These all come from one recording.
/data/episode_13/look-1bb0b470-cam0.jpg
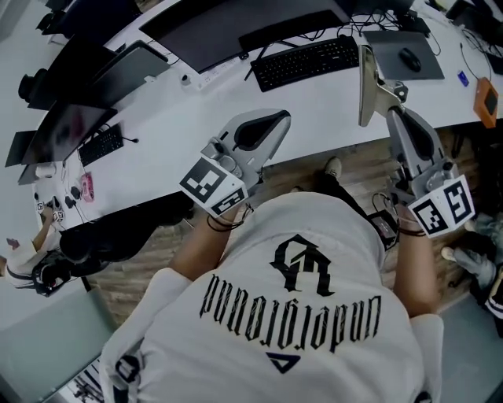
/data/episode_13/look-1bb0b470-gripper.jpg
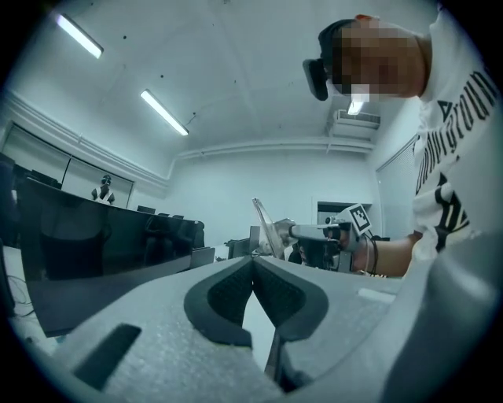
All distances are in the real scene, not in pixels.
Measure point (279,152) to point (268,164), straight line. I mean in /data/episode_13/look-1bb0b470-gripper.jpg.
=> approximately 0.39 metres
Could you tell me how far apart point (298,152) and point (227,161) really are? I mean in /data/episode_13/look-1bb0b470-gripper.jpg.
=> approximately 1.79 metres
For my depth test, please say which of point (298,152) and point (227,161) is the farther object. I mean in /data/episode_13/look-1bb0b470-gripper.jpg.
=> point (227,161)
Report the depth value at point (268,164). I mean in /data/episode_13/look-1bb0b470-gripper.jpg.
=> approximately 2.65 metres
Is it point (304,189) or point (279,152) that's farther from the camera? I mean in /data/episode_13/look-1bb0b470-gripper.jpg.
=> point (279,152)
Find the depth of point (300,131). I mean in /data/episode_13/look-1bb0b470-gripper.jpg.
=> approximately 2.55 metres
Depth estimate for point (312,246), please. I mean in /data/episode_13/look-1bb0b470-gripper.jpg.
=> approximately 0.23 metres
